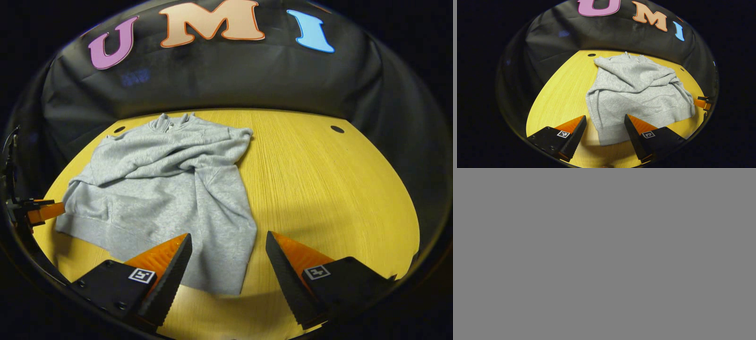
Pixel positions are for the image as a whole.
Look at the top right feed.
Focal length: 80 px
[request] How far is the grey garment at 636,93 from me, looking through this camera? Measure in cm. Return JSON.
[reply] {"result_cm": 21.1}
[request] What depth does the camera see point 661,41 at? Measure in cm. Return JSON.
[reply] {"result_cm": 36.5}
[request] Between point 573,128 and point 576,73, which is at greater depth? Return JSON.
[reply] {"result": "point 576,73"}
